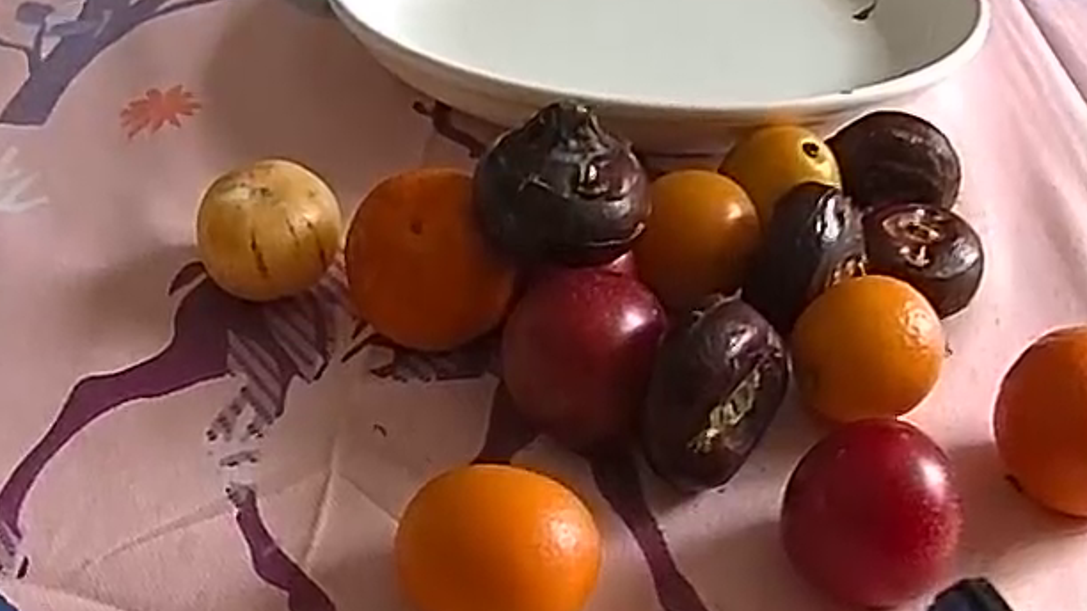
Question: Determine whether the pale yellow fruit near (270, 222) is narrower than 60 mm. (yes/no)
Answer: yes

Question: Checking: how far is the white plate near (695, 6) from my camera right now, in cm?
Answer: It's 43.7 cm away.

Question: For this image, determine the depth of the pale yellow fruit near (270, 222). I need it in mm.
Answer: It's 290 mm away.

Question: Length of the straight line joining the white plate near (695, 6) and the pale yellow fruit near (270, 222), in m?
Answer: ~0.231 m

